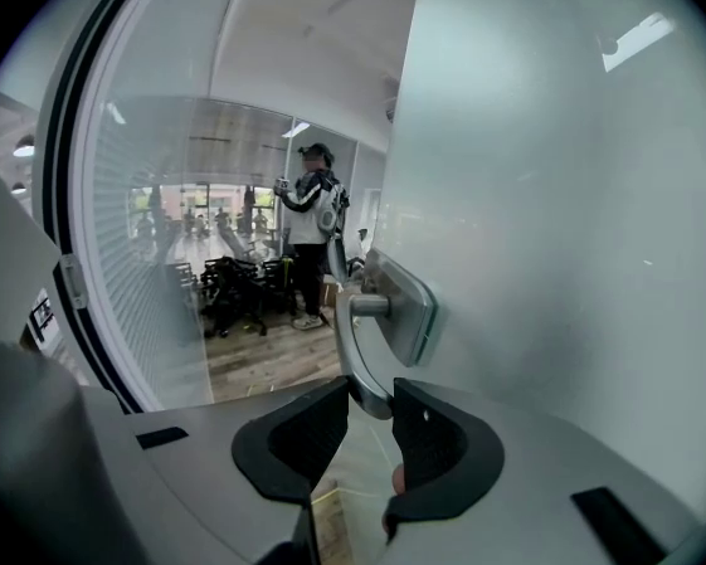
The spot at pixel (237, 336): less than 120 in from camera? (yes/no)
Yes

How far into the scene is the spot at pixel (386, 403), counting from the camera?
9 cm

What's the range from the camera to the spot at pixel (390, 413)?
9 cm

